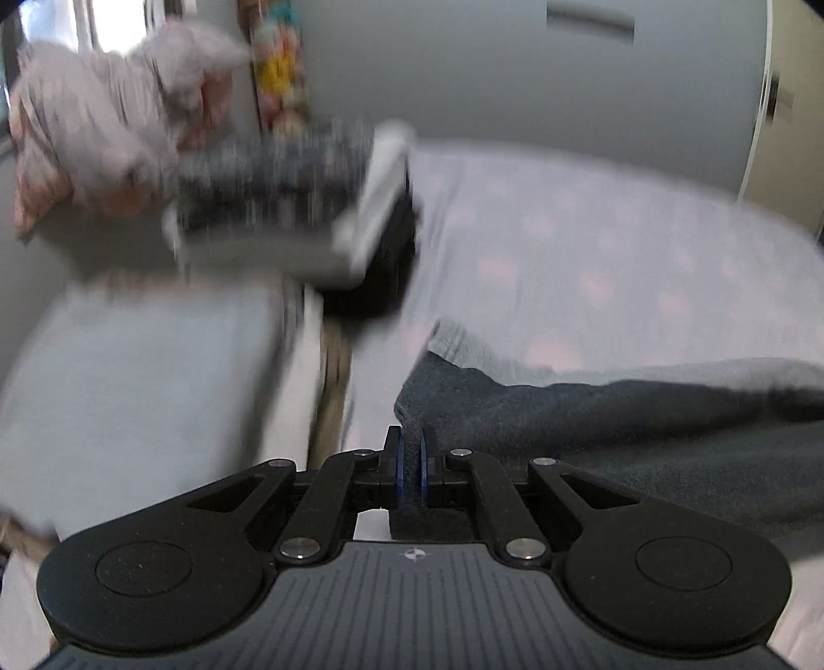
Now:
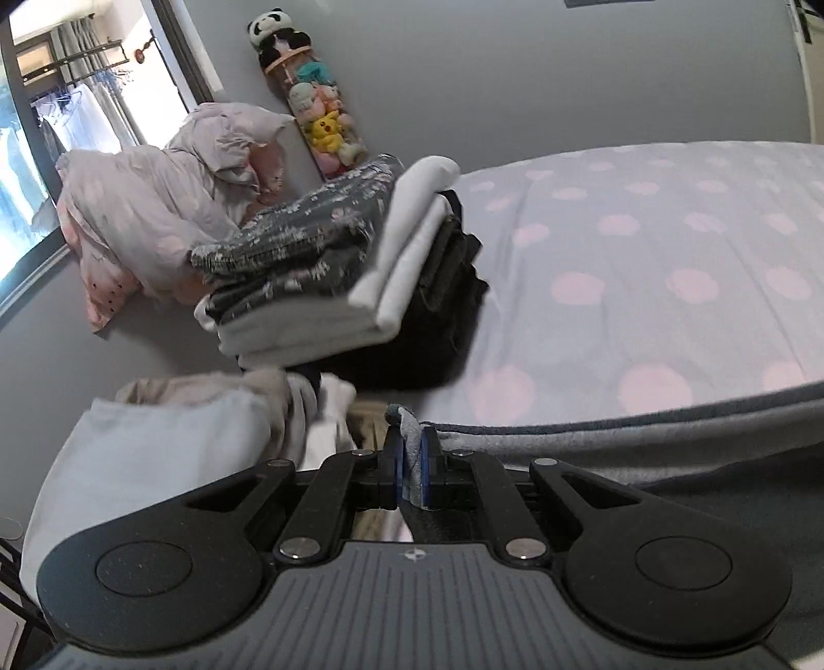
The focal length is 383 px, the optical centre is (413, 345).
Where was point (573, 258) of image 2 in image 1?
[497, 244]
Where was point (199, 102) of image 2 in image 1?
[168, 19]
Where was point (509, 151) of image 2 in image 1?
[444, 135]
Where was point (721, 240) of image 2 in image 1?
[625, 259]
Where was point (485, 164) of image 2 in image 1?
[418, 141]
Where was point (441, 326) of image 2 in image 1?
[390, 275]
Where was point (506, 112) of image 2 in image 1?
[453, 98]
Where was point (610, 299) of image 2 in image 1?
[524, 283]
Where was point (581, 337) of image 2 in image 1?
[498, 307]
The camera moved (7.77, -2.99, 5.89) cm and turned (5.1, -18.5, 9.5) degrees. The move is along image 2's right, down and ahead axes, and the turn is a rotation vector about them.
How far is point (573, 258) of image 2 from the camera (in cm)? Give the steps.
In image 1: (497, 244)
Lens distortion: too large to triangulate
Depth by eye ≈ 48.5 cm
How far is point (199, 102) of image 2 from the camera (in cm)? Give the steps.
In image 1: (168, 19)
Lens distortion: too large to triangulate
Depth by eye ≈ 126.7 cm
